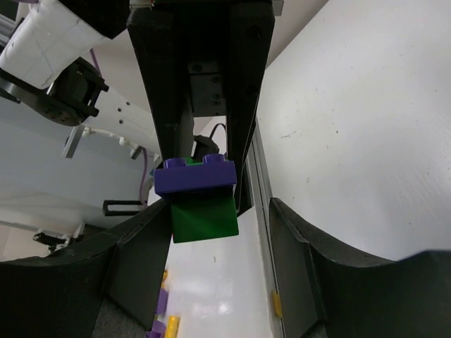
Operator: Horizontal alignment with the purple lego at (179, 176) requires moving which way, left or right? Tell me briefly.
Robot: With respect to the fingers, the purple lego at (179, 176) is located on the left.
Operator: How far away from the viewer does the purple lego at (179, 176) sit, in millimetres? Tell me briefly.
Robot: Relative to the camera, the purple lego at (179, 176) sits at a depth of 101 millimeters.
